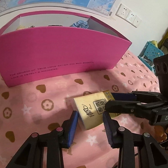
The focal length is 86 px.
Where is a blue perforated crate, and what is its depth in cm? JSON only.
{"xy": [152, 53], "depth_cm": 65.7}
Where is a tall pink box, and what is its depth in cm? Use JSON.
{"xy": [57, 55], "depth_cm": 12.6}
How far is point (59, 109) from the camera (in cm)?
13.1
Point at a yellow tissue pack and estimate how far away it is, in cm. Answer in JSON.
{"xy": [90, 111], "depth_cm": 12.2}
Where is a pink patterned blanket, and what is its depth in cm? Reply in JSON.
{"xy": [34, 104], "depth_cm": 11.9}
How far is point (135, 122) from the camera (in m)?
0.17
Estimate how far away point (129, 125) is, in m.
0.16
